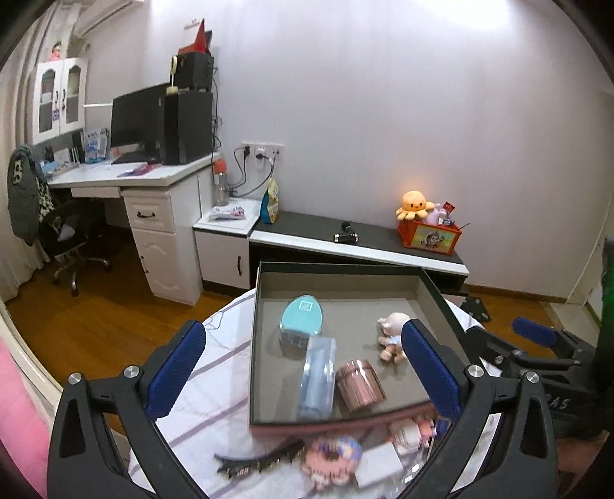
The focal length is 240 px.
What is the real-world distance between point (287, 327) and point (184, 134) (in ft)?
3.48

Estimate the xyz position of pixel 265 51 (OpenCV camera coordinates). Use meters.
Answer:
(-0.189, -1.074, 0.915)

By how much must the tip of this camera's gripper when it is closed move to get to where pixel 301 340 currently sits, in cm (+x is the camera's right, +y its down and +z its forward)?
(0.0, 7.5, 15.2)

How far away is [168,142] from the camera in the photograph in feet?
2.99

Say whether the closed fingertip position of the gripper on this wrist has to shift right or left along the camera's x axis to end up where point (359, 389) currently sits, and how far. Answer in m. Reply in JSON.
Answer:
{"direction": "right", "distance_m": 0.060}

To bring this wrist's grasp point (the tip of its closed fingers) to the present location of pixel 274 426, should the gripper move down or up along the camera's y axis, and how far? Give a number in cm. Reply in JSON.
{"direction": "down", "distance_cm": 11.8}

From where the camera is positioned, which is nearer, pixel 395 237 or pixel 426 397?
pixel 426 397

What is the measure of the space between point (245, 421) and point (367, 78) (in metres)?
1.37

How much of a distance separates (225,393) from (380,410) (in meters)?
0.18

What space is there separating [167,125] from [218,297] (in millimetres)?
980

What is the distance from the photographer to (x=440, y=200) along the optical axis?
4.044ft

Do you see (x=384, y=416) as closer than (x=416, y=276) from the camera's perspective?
Yes

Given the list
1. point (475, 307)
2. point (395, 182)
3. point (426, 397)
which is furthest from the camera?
point (475, 307)

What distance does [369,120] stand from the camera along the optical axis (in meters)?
1.07

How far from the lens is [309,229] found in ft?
4.04

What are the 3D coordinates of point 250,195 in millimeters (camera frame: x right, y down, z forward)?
(-301, -339, 1371)

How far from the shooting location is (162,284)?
3.768 ft

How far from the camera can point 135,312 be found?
108.3 centimetres

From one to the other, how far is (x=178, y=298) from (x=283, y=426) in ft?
4.08

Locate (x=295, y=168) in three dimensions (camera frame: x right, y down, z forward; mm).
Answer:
(-32, -469, 1269)

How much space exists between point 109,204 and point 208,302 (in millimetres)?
1401

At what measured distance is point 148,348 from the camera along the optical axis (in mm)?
927

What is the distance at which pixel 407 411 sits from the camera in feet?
0.60

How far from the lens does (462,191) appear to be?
1.18m

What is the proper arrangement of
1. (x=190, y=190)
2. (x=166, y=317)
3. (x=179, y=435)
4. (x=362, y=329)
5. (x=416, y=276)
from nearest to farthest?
1. (x=179, y=435)
2. (x=362, y=329)
3. (x=416, y=276)
4. (x=190, y=190)
5. (x=166, y=317)

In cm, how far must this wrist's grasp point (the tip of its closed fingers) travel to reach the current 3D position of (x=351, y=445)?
15.1

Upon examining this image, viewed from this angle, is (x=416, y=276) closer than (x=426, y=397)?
No
